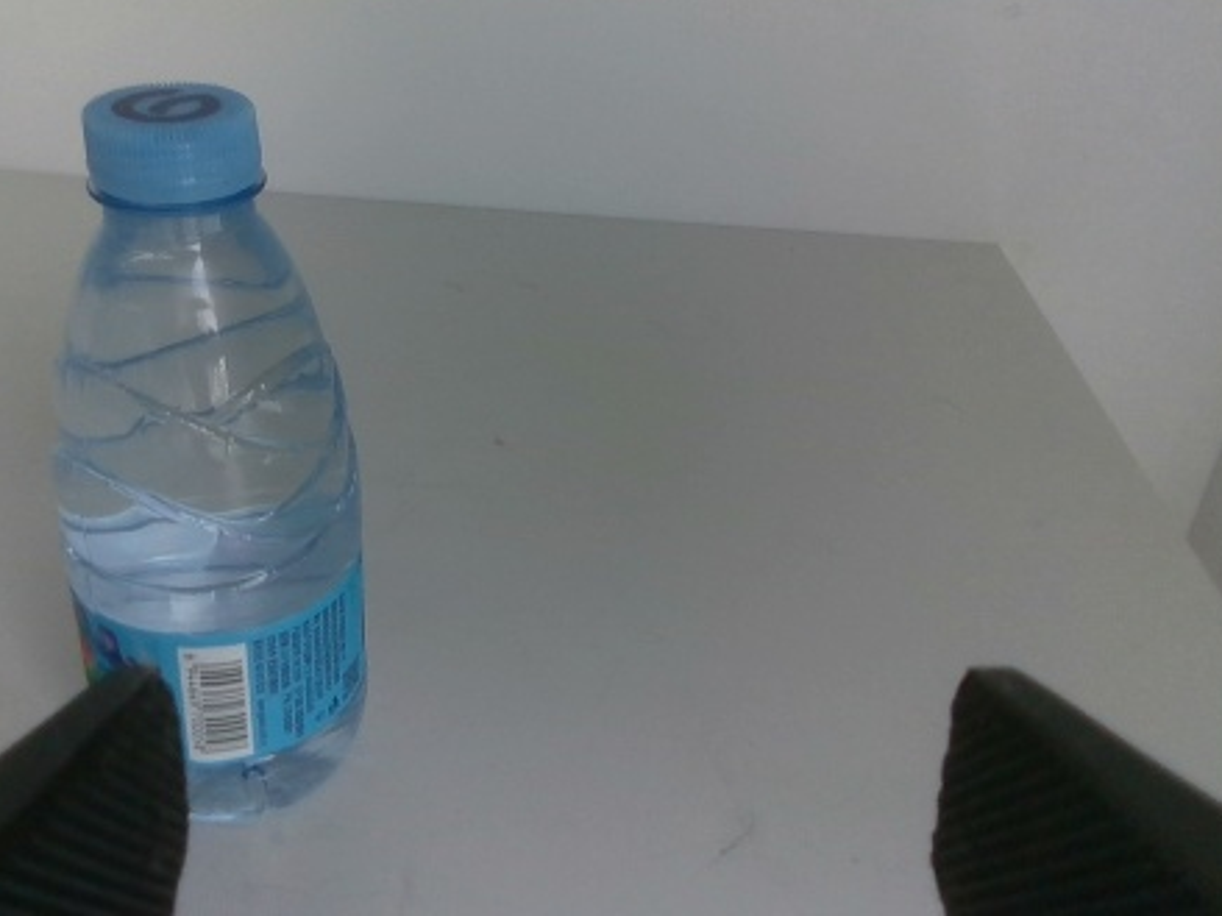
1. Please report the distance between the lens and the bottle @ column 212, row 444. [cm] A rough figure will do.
Maybe 24 cm.
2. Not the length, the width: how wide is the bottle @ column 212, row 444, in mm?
It measures about 61 mm.
